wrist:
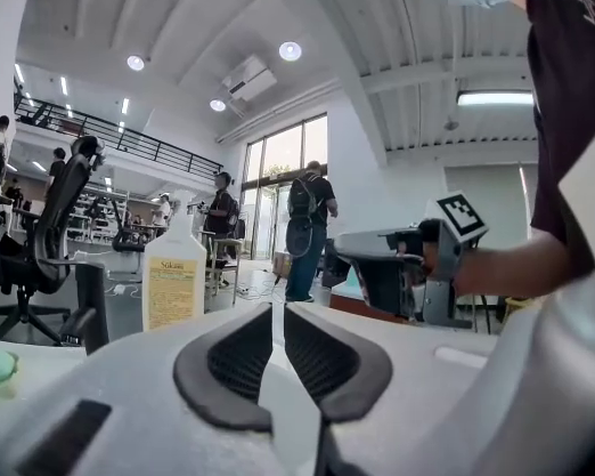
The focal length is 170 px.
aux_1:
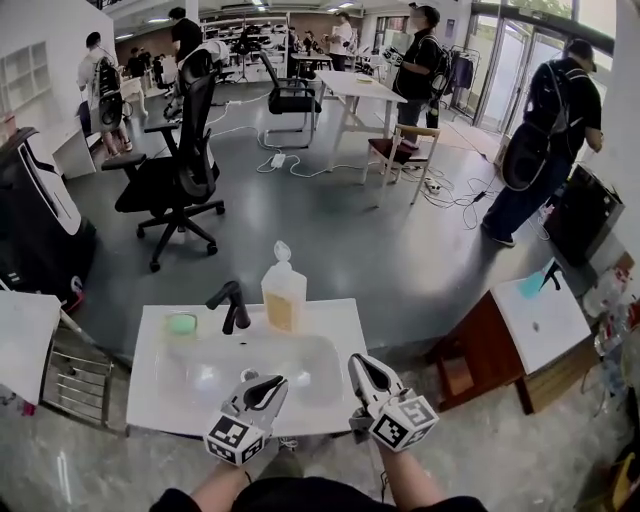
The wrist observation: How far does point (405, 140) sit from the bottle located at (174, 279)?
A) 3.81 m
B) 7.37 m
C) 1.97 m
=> A) 3.81 m
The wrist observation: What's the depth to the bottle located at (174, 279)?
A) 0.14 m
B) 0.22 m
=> B) 0.22 m
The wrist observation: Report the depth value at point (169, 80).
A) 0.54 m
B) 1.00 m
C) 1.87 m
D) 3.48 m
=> D) 3.48 m
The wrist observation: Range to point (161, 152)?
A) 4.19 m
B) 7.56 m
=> A) 4.19 m
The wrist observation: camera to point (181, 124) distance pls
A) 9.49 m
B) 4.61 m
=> B) 4.61 m
